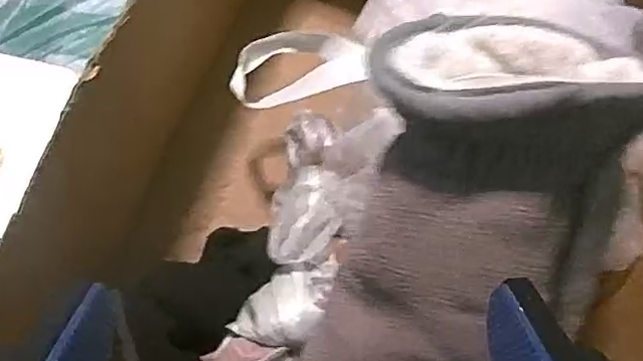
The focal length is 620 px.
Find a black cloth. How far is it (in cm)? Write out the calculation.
Location: (179, 312)
Opposite edges: (146, 273), (225, 331)
Span in the image = sqrt((225 - 146)**2 + (331 - 273)**2) = 98 px
Physical span ~ 4.0 cm
Distance from the camera = focal length * physical span / span in the image = 620 * 4.0 / 98 = 25.3 cm
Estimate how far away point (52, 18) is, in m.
0.335
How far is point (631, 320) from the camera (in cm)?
21.8
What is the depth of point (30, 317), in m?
0.198
